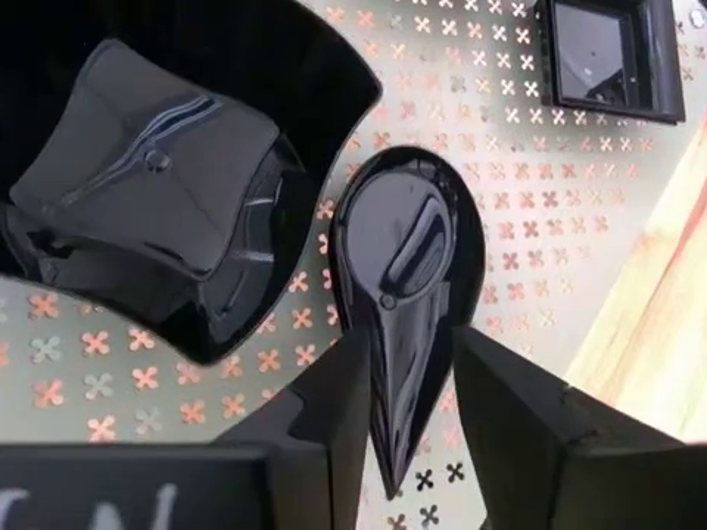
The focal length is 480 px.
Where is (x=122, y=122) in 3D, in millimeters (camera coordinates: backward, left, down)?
(-124, 59, -36)

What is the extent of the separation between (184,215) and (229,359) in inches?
1.71

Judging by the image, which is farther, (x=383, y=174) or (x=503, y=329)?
(x=503, y=329)

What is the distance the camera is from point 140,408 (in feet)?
0.420

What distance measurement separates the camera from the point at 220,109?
0.432 ft

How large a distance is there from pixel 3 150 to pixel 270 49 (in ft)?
0.223

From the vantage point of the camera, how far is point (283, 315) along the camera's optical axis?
14.5 centimetres

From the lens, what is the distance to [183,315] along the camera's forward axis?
113mm

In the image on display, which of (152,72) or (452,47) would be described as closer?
(152,72)

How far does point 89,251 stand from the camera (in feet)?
0.368

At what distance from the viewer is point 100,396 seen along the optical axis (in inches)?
4.98

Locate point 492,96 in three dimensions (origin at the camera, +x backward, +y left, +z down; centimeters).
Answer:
(-18.0, -5.3, -6.4)

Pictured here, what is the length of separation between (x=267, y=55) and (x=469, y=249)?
0.269 ft

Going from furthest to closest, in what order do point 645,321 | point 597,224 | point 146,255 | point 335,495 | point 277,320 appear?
point 645,321 → point 597,224 → point 277,320 → point 146,255 → point 335,495

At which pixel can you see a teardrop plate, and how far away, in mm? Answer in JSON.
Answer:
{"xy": [405, 273], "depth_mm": 139}

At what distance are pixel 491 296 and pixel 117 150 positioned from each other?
12.5 centimetres

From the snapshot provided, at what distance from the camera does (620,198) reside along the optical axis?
19.7 cm

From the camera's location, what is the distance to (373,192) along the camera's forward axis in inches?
5.72

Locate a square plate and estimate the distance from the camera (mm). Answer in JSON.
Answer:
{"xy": [614, 52], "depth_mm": 184}

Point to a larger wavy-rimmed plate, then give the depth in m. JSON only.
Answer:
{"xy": [120, 164], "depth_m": 0.121}
